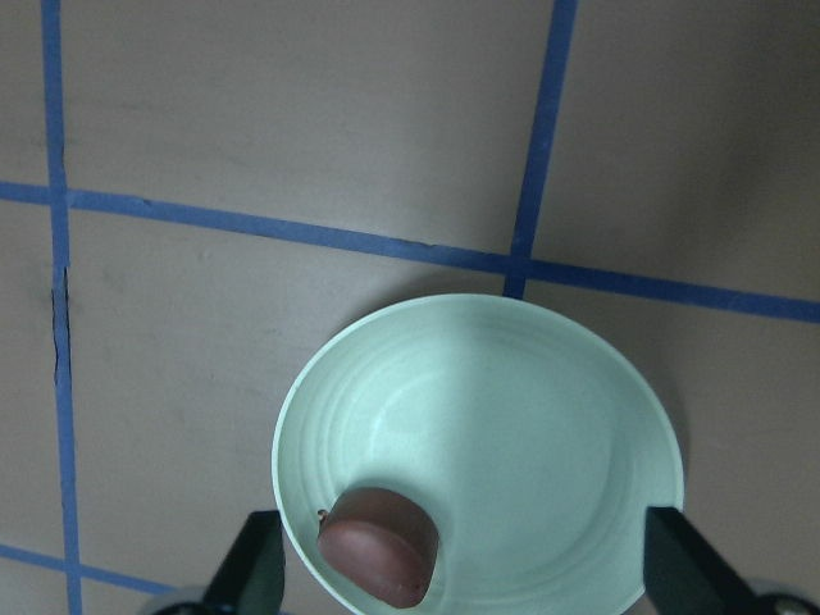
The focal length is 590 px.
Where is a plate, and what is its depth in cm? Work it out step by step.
Pixel: (482, 406)
Edge pixels: (273, 454), (679, 454)
Span in the image = 679 - 273 = 406 px
Actual span ≈ 19.4 cm
Depth = focal length * actual span / span in the image = 590 * 19.4 / 406 = 28.2 cm
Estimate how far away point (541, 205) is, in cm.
27.4
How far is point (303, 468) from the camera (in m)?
0.316
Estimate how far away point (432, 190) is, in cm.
27.9
